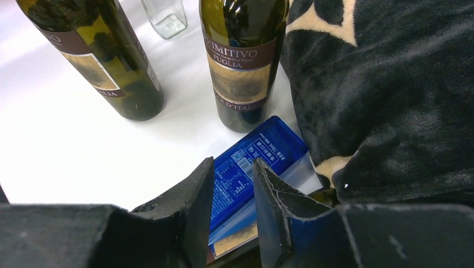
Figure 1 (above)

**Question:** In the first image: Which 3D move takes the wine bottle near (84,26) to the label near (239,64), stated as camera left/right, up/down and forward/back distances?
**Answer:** right: 133 mm, down: 32 mm and forward: 3 mm

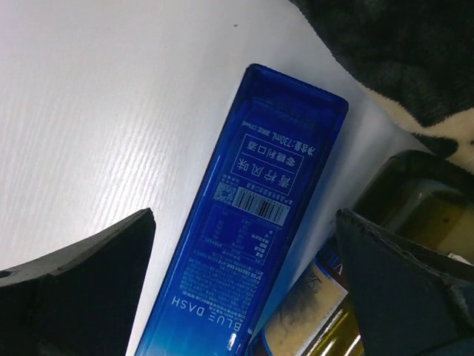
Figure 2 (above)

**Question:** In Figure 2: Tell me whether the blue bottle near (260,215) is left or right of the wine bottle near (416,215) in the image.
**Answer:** left

